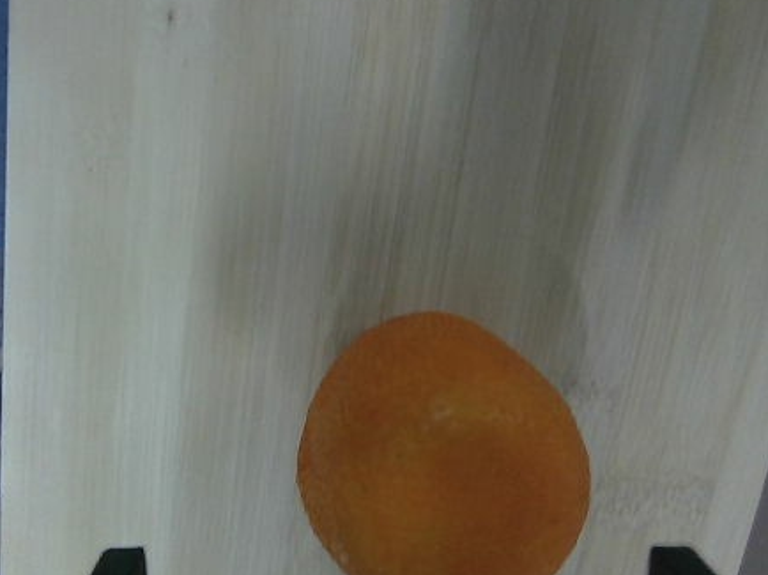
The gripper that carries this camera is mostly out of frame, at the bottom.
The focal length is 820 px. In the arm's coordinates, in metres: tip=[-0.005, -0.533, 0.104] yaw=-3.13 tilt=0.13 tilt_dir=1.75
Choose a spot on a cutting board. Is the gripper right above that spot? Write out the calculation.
Cutting board: pixel (199, 200)
Spot straight below the gripper: (379, 500)
Gap right in the picture ≈ -0.046 m
Gap up in the picture ≈ 0.060 m
Picture right, in the arm's axes = (cos(yaw), sin(yaw)) = (cos(-3.13), sin(-3.13)) = (-1.000, -0.012)
Picture up, in the arm's axes = (-sin(yaw), cos(yaw)) = (0.012, -1.000)
Move = gap right * picture right + gap up * picture up = -0.046 * (-1.000, -0.012) + 0.060 * (0.012, -1.000) = (0.047, -0.059) m
Goal = tip + move = (-0.005, -0.533) + (0.047, -0.059) = (0.042, -0.592) m
Length of the move = sqrt(0.047^2 + (-0.059)^2) = 0.075 m
Lined up (within 0.02 m)? 0.075 >= 0.02, so no
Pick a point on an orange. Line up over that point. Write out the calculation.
Orange: pixel (441, 464)
Spot straight below the gripper: (379, 500)
Gap right in the picture ≈ 0.013 m
Gap up in the picture ≈ 0.009 m
Picture right, in the arm's axes = (cos(yaw), sin(yaw)) = (cos(-3.13), sin(-3.13)) = (-1.000, -0.012)
Picture up, in the arm's axes = (-sin(yaw), cos(yaw)) = (0.012, -1.000)
Move = gap right * picture right + gap up * picture up = 0.013 * (-1.000, -0.012) + 0.009 * (0.012, -1.000) = (-0.013, -0.009) m
Goal = tip + move = (-0.005, -0.533) + (-0.013, -0.009) = (-0.018, -0.542) m
Length of the move = sqrt((-0.013)^2 + (-0.009)^2) = 0.016 m
Already lined up (within 0.02 m)? 0.016 < 0.02, so yes
